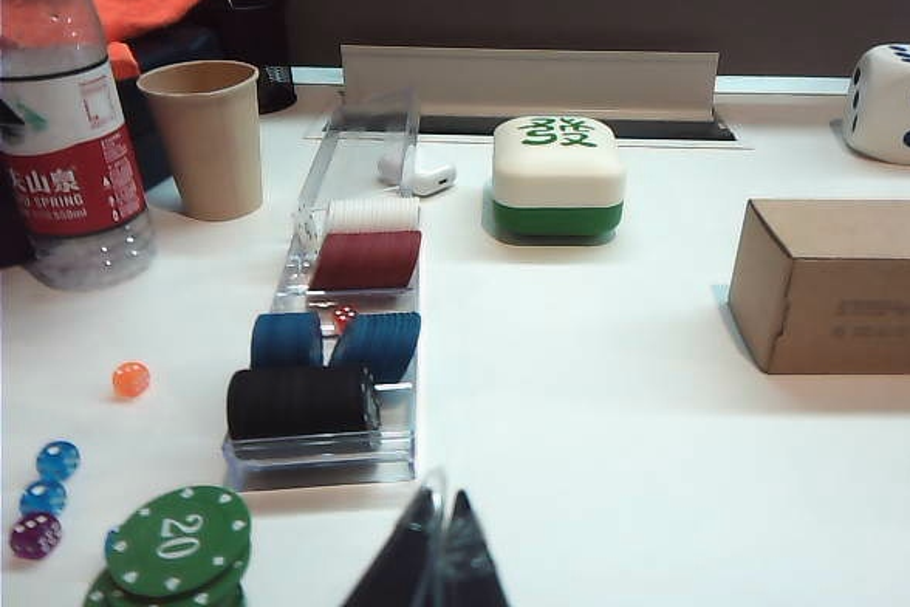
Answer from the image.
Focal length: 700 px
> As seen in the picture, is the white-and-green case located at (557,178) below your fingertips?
No.
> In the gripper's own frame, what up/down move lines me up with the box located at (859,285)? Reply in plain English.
It's 100mm down in the gripper's frame.
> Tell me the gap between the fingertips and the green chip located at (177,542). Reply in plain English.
I estimate 143mm.
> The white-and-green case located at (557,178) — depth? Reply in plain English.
Approximately 434mm.
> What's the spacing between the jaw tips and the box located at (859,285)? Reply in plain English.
I'd put it at 292mm.
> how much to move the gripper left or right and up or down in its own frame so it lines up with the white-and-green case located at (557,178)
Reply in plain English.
Move the gripper 37mm right and 99mm down.
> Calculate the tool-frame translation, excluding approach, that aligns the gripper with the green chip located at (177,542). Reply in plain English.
Go 85mm left and 93mm down.
